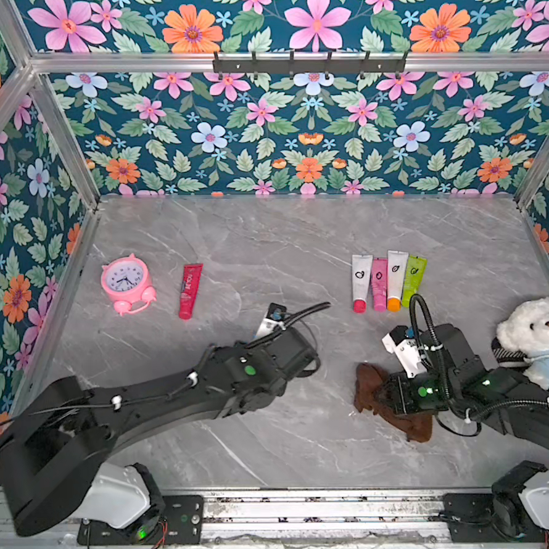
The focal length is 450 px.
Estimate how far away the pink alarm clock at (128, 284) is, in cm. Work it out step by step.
True size: about 10.7 cm
Edges: (105, 295), (150, 272)
Apparent size = sqrt((150 - 105)^2 + (295 - 272)^2) = 51 px
Distance = focal length * true size / apparent size = 450 * 10.7 / 51 = 94.4 cm
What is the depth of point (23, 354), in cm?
96.8
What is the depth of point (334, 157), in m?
1.168
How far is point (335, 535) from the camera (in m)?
0.739
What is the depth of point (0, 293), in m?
0.895
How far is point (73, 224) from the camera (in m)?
1.194
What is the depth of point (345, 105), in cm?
104.9
